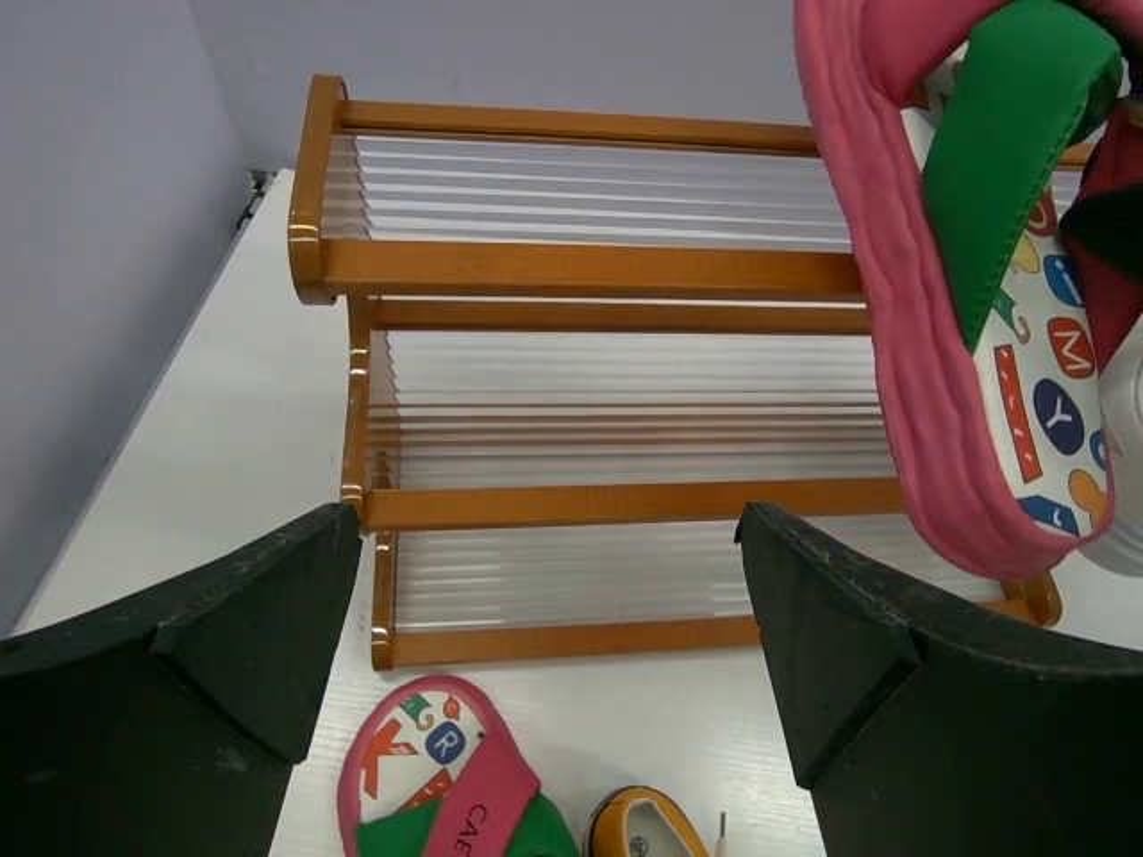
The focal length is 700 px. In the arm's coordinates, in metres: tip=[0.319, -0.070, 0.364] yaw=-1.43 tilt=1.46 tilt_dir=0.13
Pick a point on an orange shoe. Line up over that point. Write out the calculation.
Orange shoe: at (636, 822)
Going straight down, the gripper lands at: (496, 743)
Gap right in the picture ≈ 0.079 m
Gap up in the picture ≈ -0.039 m
Picture right, in the arm's axes = (cos(yaw), sin(yaw)) = (cos(-1.43), sin(-1.43)) = (0.140, -0.990)
Picture up, in the arm's axes = (-sin(yaw), cos(yaw)) = (0.990, 0.140)
Move = gap right * picture right + gap up * picture up = 0.079 * (0.140, -0.990) + (-0.039) * (0.990, 0.140) = (-0.028, -0.084) m
Target = tip + move = (0.319, -0.070) + (-0.028, -0.084) = (0.291, -0.154) m
Length of the move = sqrt((-0.028)^2 + (-0.084)^2) = 0.089 m
Lined up before the move (within 0.02 m)? 0.089 >= 0.02, so no
